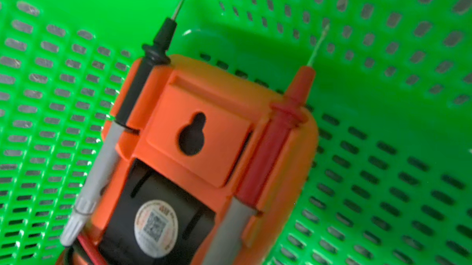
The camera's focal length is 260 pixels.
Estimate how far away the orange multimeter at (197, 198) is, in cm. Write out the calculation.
Actual span ≈ 7.7 cm
Opposite edges: (91, 166), (283, 225)
Span in the image = √((283 - 91)² + (225 - 166)²) = 201 px
Distance from the camera = focal length × actual span / span in the image = 260 × 7.7 / 201 = 10.0 cm
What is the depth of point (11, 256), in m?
0.149
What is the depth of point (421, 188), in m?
0.101
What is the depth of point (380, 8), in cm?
7.0
